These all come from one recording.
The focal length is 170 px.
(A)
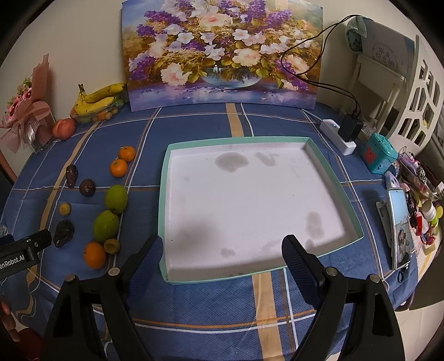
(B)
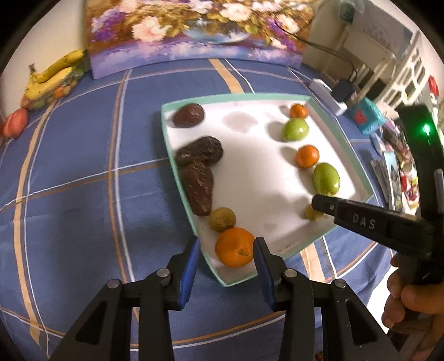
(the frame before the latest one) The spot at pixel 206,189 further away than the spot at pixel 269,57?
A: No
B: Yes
A
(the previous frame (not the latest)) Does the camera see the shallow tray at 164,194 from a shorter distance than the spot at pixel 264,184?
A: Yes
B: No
A
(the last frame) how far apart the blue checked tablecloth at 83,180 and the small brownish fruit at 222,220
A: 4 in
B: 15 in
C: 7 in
C
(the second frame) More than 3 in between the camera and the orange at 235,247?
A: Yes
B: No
A
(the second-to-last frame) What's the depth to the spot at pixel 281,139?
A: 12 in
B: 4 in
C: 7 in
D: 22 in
A
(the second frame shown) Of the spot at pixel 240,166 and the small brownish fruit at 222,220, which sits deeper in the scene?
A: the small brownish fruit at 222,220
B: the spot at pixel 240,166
B
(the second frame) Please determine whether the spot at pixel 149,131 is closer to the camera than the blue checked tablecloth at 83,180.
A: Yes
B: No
B
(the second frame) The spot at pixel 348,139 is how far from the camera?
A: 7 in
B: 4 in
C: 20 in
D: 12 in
D
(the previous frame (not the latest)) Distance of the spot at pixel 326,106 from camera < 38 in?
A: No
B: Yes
B
